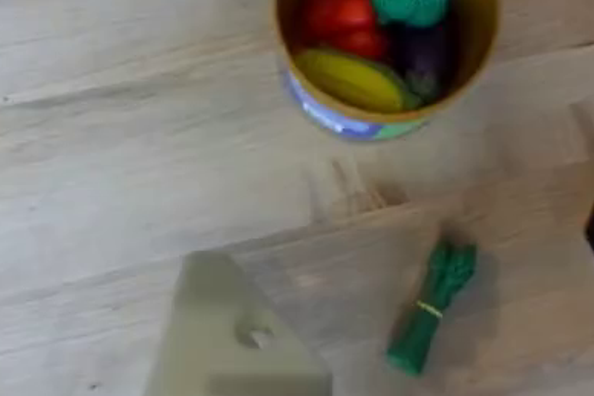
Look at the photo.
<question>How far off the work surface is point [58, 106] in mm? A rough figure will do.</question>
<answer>0</answer>
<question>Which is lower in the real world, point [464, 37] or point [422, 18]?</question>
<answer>point [464, 37]</answer>
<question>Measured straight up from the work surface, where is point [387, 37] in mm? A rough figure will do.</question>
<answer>58</answer>
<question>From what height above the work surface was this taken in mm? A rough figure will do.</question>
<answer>425</answer>
